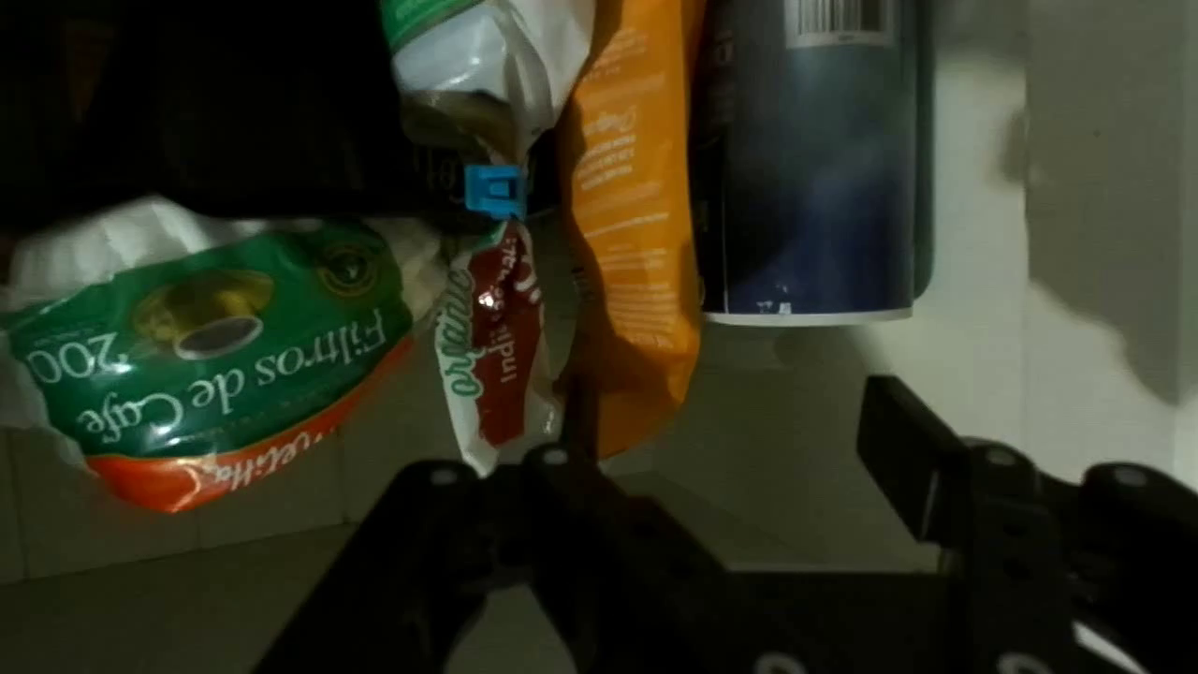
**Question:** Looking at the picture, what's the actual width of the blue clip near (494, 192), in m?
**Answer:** Approximately 0.017 metres.

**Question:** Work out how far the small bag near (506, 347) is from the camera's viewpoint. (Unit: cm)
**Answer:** The depth is 23.8 centimetres.

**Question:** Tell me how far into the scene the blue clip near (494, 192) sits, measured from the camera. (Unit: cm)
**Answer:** Maybe 19.7 centimetres.

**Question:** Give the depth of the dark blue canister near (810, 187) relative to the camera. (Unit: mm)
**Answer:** Looks like 237 millimetres.

